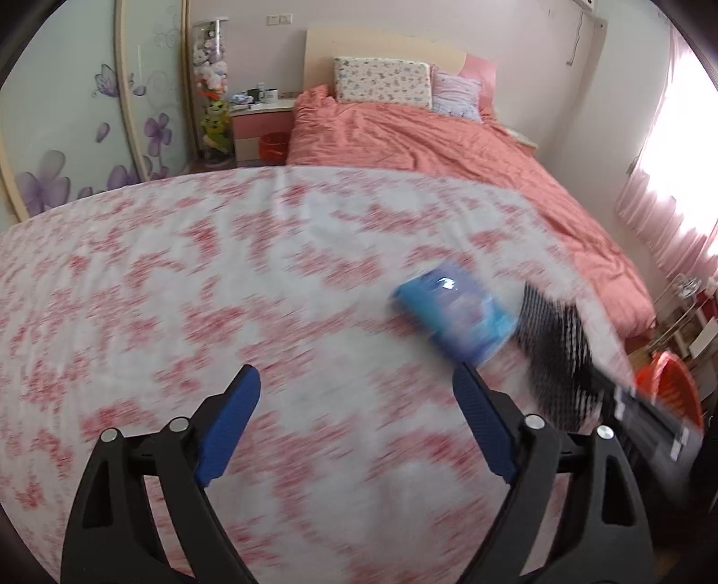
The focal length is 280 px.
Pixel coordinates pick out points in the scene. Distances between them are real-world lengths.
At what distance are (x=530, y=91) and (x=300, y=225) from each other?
285.1 centimetres

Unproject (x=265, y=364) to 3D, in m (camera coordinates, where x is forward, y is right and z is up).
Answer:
(0.149, -0.052, -0.040)

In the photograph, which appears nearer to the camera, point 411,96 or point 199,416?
point 199,416

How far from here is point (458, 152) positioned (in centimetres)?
113.9

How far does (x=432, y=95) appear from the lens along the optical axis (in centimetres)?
153.5

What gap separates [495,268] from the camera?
0.735ft

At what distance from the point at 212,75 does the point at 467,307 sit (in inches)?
81.06

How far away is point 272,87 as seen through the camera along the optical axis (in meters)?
1.528

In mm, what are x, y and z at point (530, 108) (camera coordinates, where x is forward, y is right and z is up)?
(1813, 1656, 1771)

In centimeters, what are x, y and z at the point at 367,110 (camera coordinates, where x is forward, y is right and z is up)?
(135.2, 6.0, 105.8)

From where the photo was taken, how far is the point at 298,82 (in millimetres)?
1541

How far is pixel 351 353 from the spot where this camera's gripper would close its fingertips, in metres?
0.029

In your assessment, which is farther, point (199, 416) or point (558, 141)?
point (558, 141)

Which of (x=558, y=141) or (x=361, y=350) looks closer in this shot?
(x=361, y=350)

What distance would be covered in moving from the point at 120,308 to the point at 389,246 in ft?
0.733

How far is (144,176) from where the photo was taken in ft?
3.556

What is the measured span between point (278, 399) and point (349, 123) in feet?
4.425

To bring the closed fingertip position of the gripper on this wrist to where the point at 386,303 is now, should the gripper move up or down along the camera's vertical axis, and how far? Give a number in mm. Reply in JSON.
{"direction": "up", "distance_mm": 28}

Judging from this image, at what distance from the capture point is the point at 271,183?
266 millimetres

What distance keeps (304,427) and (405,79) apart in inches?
79.36

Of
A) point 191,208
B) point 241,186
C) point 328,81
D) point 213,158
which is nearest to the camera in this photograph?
point 191,208

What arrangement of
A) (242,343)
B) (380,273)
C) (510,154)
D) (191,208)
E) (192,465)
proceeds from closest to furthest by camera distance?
(192,465) < (242,343) < (380,273) < (191,208) < (510,154)

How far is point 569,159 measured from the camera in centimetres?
197.2

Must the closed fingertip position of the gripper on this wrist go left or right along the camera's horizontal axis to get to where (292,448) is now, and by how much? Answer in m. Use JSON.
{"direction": "left", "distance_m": 0.032}

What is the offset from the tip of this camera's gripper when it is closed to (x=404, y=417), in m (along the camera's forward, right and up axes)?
(0.008, 0.026, -0.032)

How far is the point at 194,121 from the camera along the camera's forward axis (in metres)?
1.541

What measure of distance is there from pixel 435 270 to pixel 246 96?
1.928 meters
